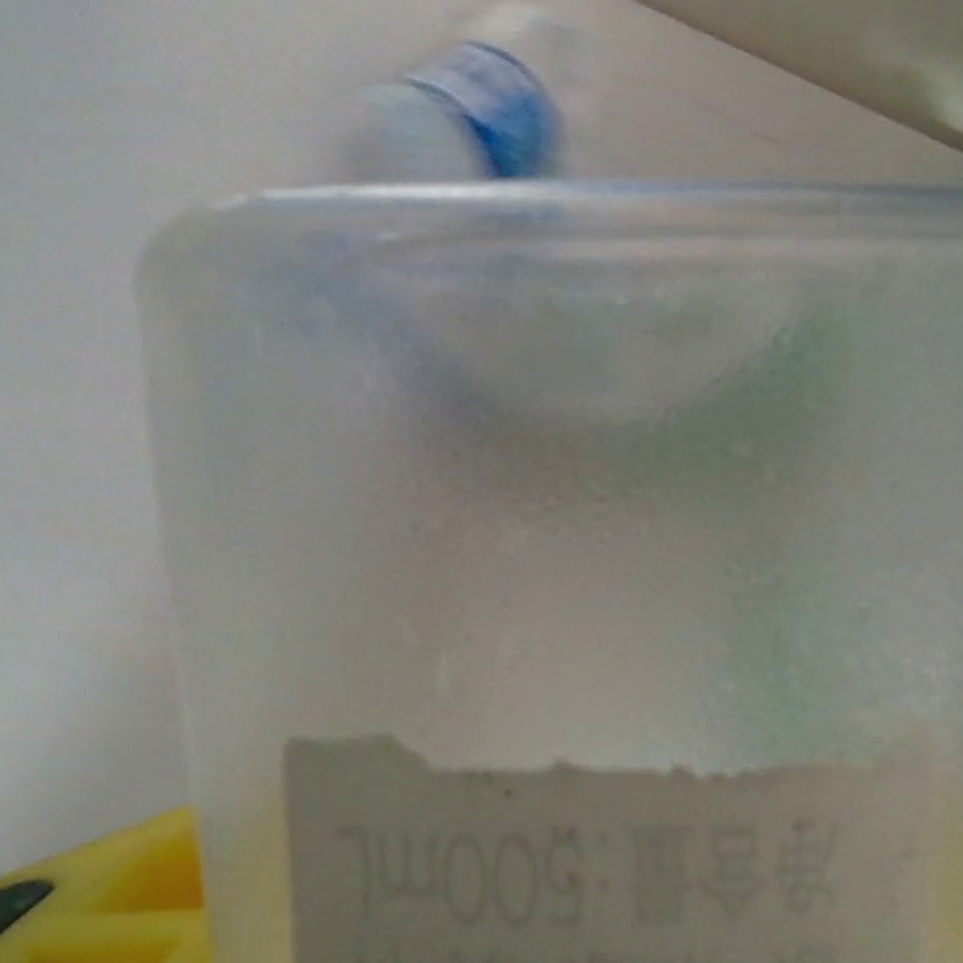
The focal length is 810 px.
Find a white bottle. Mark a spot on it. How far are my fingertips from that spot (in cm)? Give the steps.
Where the fingertips would meet: pixel (610, 792), depth ≈ 9.4 cm
White bottle: pixel (475, 113), depth ≈ 29.4 cm
Forward = object depth − fingertip depth = 29.4 − 9.4 = 20.0 cm
Right of the fingertips ≈ -4.6 cm
Down from the fingertips ≈ -17.3 cm
Total distance = √(forward² + right² + down²) = √(20.0² + (-4.6)² + (-17.3)²) = 26.8 cm
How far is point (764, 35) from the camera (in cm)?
51.0
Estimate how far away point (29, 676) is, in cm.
22.0
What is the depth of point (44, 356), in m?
0.252
